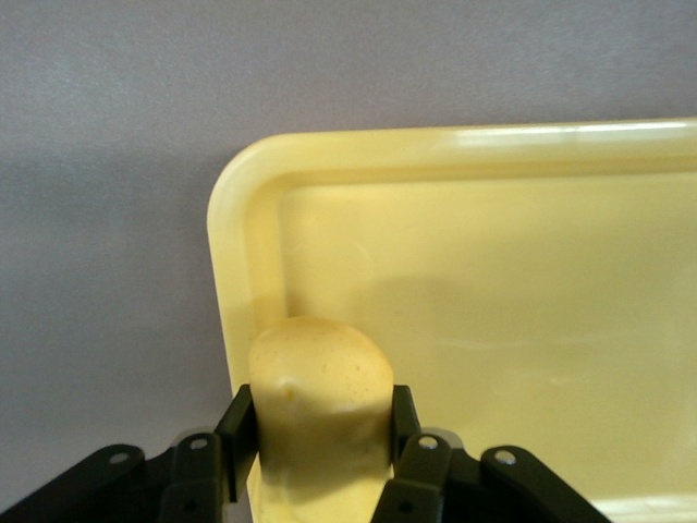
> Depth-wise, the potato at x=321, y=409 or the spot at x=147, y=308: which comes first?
potato at x=321, y=409
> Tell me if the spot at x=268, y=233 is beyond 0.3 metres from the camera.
no
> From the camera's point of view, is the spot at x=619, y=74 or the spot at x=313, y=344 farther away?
spot at x=619, y=74
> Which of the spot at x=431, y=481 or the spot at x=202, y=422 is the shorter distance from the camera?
spot at x=431, y=481
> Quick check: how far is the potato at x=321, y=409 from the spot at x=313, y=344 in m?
0.018
